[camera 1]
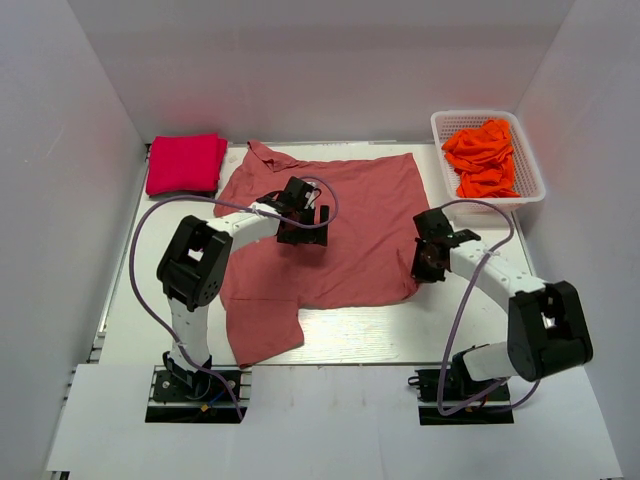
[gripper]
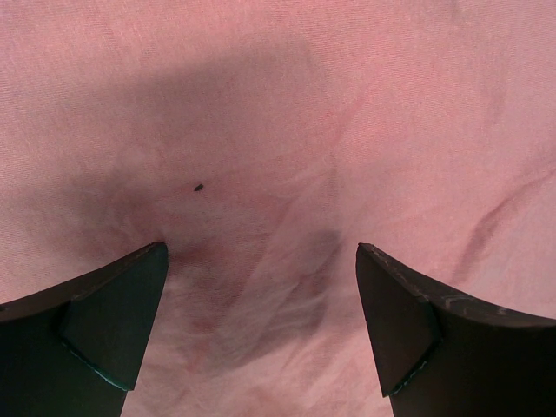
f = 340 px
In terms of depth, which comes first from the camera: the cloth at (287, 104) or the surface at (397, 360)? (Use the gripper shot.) the surface at (397, 360)
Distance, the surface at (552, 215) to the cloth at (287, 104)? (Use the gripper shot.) 18 cm
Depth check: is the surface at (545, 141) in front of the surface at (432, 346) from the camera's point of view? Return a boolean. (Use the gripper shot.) false
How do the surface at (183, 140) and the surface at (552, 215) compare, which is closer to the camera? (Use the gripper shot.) the surface at (183, 140)
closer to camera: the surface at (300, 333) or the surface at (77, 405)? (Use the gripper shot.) the surface at (77, 405)
